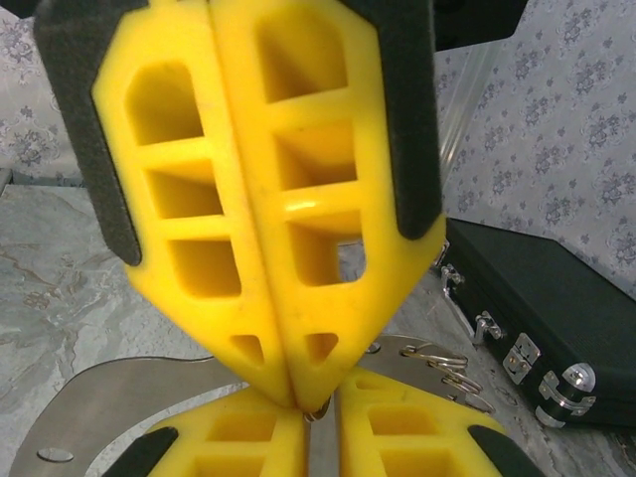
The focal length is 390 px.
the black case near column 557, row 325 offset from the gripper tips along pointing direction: 21.1 centimeters.
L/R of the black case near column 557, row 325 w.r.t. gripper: Right.
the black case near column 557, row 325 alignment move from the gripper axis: Right by 21.5 centimeters, down by 14.7 centimeters.
